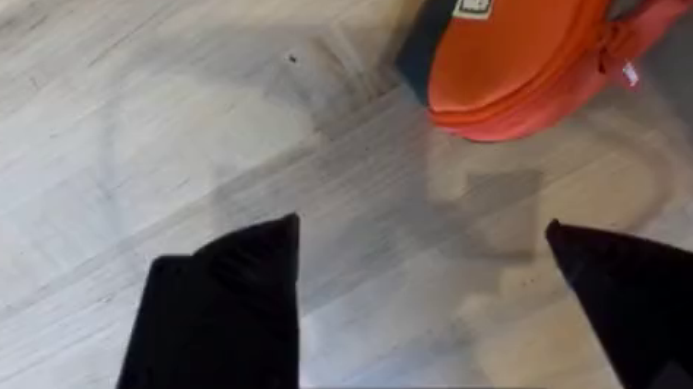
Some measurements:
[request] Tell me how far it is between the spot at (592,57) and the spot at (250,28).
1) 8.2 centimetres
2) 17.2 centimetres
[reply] 2
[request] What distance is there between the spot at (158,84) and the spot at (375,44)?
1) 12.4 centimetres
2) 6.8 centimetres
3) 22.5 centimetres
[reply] 1
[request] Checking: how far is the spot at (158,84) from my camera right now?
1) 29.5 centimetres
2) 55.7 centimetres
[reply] 1
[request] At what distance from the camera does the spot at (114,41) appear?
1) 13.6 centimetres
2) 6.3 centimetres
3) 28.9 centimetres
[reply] 3
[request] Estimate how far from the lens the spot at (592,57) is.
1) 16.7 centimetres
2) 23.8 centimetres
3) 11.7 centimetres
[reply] 2
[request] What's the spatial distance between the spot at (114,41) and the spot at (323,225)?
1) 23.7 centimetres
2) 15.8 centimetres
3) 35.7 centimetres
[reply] 2
